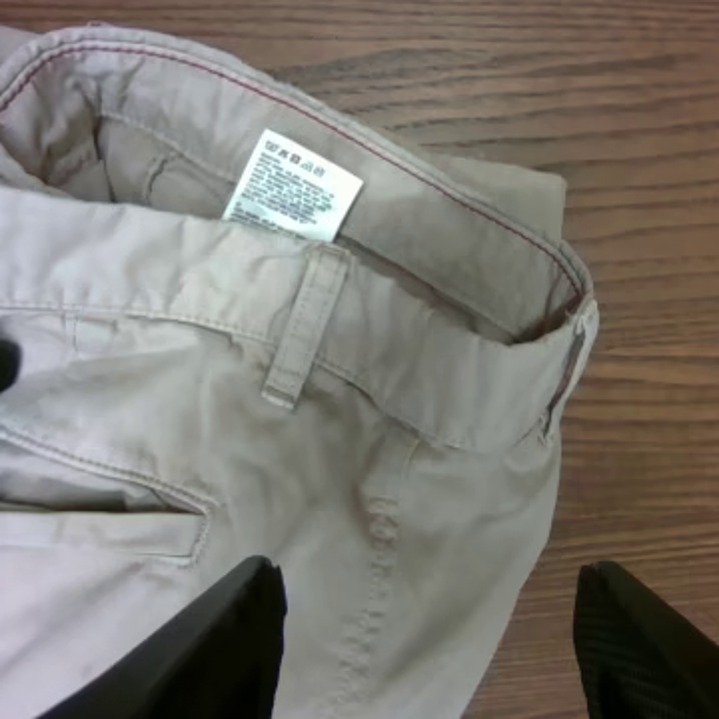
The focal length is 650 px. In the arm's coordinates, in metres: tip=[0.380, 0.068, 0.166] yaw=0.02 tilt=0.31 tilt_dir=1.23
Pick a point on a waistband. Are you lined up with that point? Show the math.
Waistband: at (392, 342)
Spot straight below the gripper: (385, 398)
Offset right in the picture ≈ 0.002 m
Offset up in the picture ≈ 0.020 m
Picture right, in the arm's axes = (cos(yaw), sin(yaw)) = (cos(0.02), sin(0.02)) = (1.000, 0.020)
Picture up, in the arm's axes = (-sin(yaw), cos(yaw)) = (-0.020, 1.000)
Move = offset right × picture right + offset up × picture up = 0.002 × (1.000, 0.020) + 0.020 × (-0.020, 1.000) = (0.002, 0.020) m
New position = tip + move = (0.380, 0.068) + (0.002, 0.020) = (0.382, 0.088) m
Distance to move = √(0.002² + 0.020²) = 0.02010 m
Lined up (within 0.02 m)? 0.02010 ≥ 0.02, so no
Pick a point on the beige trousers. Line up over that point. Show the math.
Beige trousers: at (194, 460)
Spot straight below the gripper: (385, 398)
Offset right in the picture ≈ -0.066 m
Offset up in the picture ≈ -0.019 m
Picture right, in the arm's axes = (cos(yaw), sin(yaw)) = (cos(0.02), sin(0.02)) = (1.000, 0.020)
Picture up, in the arm's axes = (-sin(yaw), cos(yaw)) = (-0.020, 1.000)
Move = offset right × picture right + offset up × picture up = -0.066 × (1.000, 0.020) + (-0.019) × (-0.020, 1.000) = (-0.066, -0.020) m
New position = tip + move = (0.380, 0.068) + (-0.066, -0.020) = (0.314, 0.048) m
Distance to move = √((-0.066)² + (-0.020)²) = 0.069 m
Already lined up (within 0.02 m)? 0.069 ≥ 0.02, so no
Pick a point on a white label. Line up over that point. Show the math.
White label: at (294, 190)
Spot straight below the gripper: (385, 398)
Offset right in the picture ≈ -0.033 m
Offset up in the picture ≈ 0.074 m
Picture right, in the arm's axes = (cos(yaw), sin(yaw)) = (cos(0.02), sin(0.02)) = (1.000, 0.020)
Picture up, in the arm's axes = (-sin(yaw), cos(yaw)) = (-0.020, 1.000)
Move = offset right × picture right + offset up × picture up = -0.033 × (1.000, 0.020) + 0.074 × (-0.020, 1.000) = (-0.034, 0.073) m
New position = tip + move = (0.380, 0.068) + (-0.034, 0.073) = (0.346, 0.141) m
Distance to move = √((-0.034)² + 0.073²) = 0.081 m
Already lined up (within 0.02 m)? 0.081 ≥ 0.02, so no
